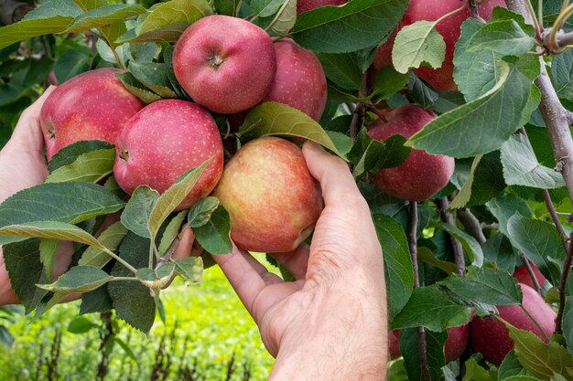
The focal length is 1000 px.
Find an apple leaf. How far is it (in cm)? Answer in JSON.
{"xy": [479, 120], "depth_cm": 64.0}
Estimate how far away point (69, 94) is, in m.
0.79
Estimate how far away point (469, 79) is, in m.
0.67
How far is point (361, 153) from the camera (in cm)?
80.6
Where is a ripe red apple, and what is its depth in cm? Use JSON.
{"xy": [269, 195], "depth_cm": 76.1}
